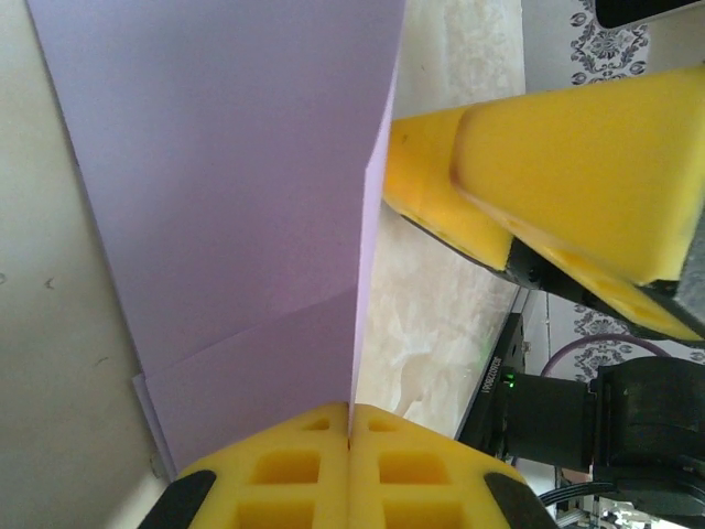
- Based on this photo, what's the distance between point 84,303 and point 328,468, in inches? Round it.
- 2in or so.
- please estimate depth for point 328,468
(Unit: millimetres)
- The camera is 66mm from point 328,468.
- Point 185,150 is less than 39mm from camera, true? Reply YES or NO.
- NO
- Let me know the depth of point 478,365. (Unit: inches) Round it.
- Estimated at 12in.
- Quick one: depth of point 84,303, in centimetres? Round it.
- The camera is 8cm from point 84,303.
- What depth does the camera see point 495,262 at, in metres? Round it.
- 0.14m from the camera.
